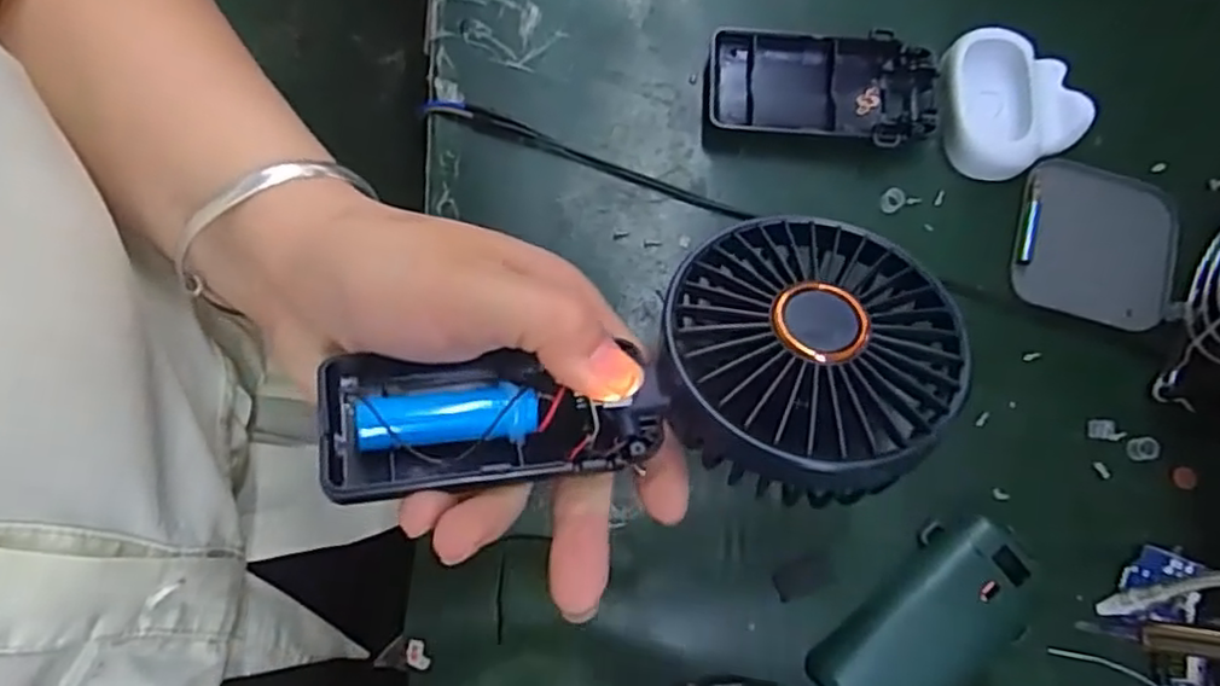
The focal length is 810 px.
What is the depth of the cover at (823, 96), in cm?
33.8
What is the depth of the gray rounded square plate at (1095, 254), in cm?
33.6
